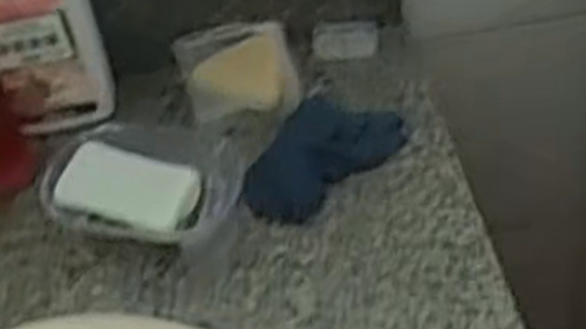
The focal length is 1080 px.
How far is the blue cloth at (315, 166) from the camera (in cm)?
86.3
